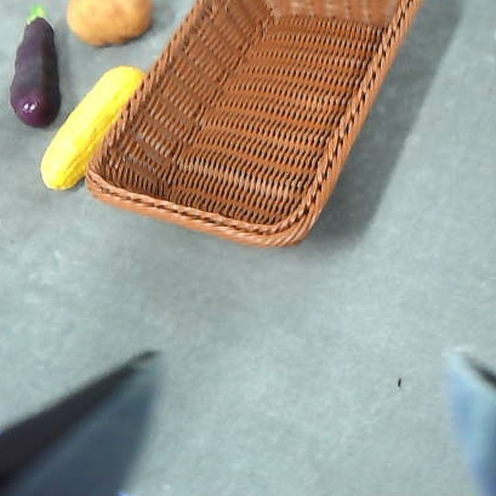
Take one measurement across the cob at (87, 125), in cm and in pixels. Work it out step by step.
Real span ≈ 12.9 cm
Edges: (49, 188), (125, 65)
Span in the image = sqrt((125 - 49)^2 + (188 - 65)^2) = 145 px
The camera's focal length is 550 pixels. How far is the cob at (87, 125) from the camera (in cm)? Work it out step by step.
Depth = focal length * real span / span in the image = 550 * 12.9 / 145 = 48.9 cm
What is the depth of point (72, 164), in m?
0.472
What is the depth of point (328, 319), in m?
0.382
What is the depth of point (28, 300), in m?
0.446
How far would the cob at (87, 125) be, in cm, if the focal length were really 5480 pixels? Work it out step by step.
Depth = focal length * real span / span in the image = 5480 * 12.9 / 145 = 487.5 cm
